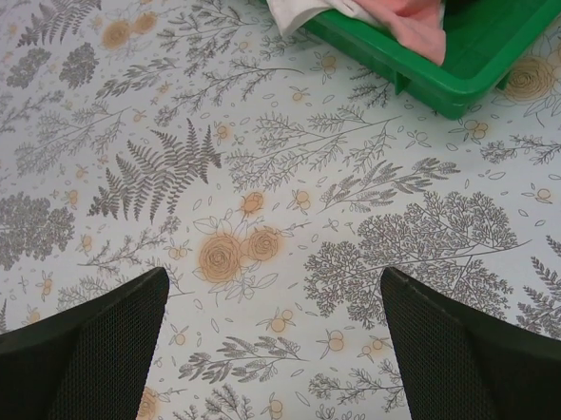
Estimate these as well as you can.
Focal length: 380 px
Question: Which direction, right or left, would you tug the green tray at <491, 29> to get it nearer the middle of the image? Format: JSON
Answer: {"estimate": "left"}

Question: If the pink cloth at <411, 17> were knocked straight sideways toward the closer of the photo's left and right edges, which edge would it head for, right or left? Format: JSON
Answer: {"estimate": "right"}

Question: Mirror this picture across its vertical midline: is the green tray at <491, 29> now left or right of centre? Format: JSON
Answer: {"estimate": "left"}

